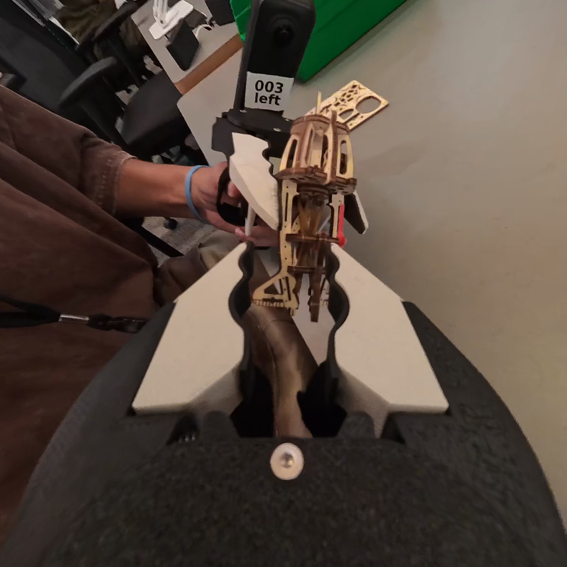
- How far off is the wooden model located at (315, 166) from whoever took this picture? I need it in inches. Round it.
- Roughly 5 inches.
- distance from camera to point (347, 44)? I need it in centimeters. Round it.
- Roughly 43 centimeters from the viewpoint.
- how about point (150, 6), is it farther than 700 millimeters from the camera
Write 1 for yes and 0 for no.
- 1
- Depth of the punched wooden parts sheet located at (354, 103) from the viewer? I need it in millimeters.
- The punched wooden parts sheet located at (354, 103) sits about 367 millimeters away.
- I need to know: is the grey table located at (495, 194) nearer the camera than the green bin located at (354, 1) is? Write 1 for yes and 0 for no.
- 1
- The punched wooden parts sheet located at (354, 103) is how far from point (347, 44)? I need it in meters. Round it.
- Close to 0.15 meters.
